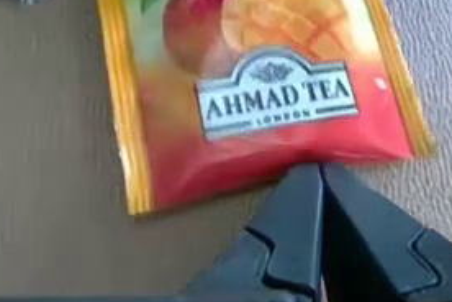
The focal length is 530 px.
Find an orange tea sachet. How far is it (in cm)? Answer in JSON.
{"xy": [259, 81], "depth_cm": 10.3}
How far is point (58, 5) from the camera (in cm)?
10.8
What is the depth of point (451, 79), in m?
0.117
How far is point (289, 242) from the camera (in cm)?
7.0
